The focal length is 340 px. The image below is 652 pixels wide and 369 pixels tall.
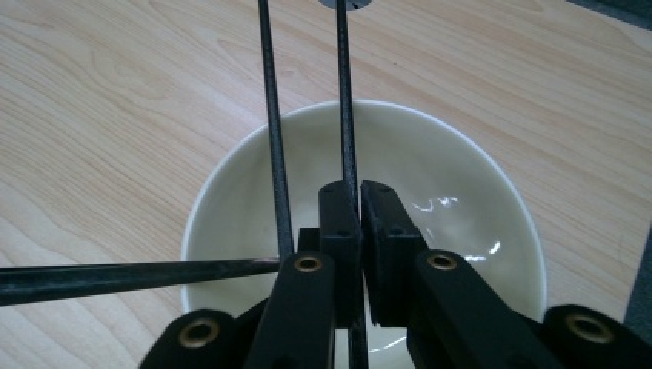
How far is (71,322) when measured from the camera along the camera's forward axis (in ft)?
0.553

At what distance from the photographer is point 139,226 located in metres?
0.189

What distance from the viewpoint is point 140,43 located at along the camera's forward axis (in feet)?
0.816

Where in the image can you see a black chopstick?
[343,93]

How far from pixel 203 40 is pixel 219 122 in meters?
0.077

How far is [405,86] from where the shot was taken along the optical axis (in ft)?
0.756

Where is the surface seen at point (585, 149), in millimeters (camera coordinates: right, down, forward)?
(164, -22, 209)

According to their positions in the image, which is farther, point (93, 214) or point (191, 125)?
point (191, 125)

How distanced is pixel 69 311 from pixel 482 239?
0.203 m

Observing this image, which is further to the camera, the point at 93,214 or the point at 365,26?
the point at 365,26

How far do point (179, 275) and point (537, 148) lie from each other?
0.216m

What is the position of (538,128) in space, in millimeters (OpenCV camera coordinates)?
(139, -36, 216)

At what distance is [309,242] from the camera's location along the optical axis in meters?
0.089

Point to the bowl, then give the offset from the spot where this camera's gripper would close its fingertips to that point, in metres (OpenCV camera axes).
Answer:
[462,200], offset (0.049, 0.000, 0.030)

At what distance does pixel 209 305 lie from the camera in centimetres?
9.2

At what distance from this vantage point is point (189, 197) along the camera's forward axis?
0.645 feet

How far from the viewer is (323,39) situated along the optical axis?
0.819 ft

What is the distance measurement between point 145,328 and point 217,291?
100 millimetres

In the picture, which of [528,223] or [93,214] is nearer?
[528,223]
